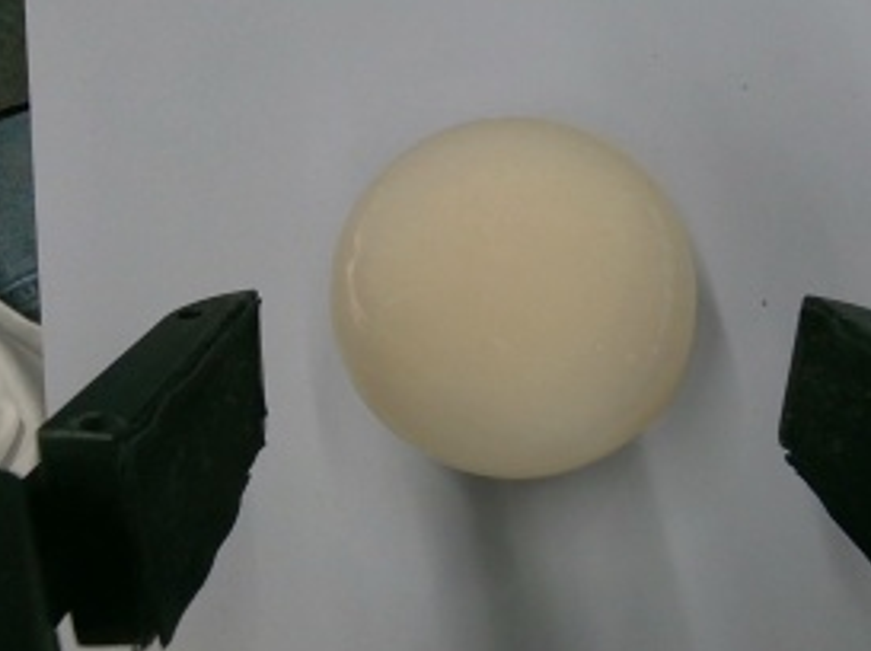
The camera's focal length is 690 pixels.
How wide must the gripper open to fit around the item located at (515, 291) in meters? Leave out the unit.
0.063
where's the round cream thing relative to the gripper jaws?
between the two jaws
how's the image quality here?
It's a bit soft and grainy, with dim, diffuse lighting.
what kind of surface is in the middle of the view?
It's a plain, flat white surface that looks like a sheet of paper or board.
